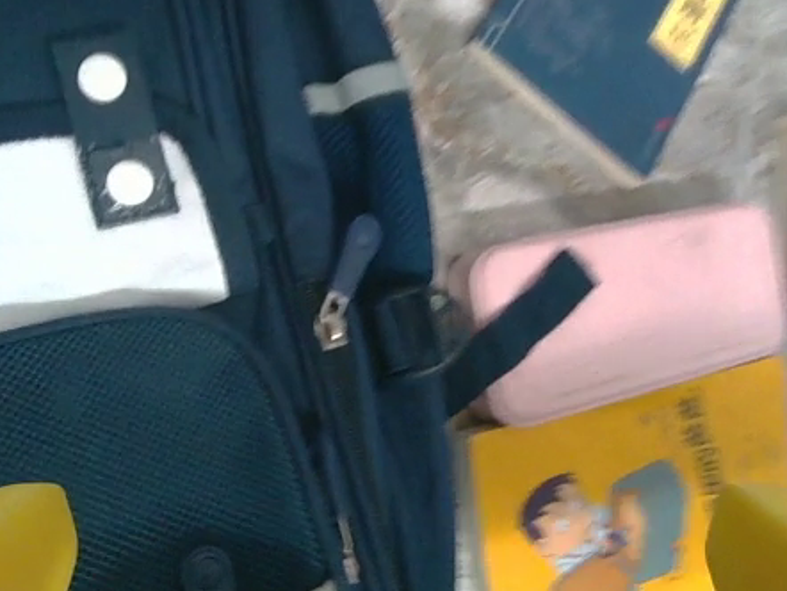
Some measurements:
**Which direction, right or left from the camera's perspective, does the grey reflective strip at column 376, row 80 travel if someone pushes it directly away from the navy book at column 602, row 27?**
left

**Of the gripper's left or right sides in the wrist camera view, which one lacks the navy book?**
left

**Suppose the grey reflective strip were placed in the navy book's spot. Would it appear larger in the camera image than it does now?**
no

